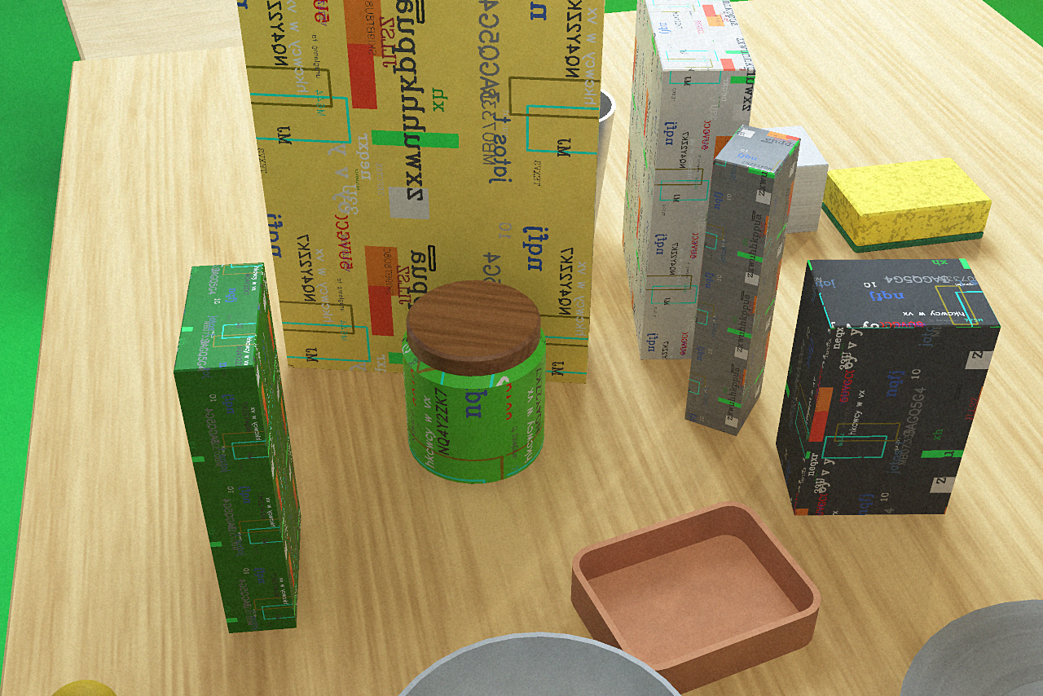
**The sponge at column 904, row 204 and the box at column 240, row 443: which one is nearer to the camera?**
The box.

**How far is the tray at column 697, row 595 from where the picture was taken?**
Approximately 73.2 cm.

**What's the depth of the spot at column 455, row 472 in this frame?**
Approximately 79.6 cm.

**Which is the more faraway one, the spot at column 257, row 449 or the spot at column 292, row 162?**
The spot at column 292, row 162.

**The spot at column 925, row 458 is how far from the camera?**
Approximately 75.8 cm.

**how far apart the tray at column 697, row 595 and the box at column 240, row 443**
Approximately 28.0 cm.

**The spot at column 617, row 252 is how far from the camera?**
Approximately 101.9 cm.

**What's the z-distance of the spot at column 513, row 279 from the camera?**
Approximately 83.7 cm.

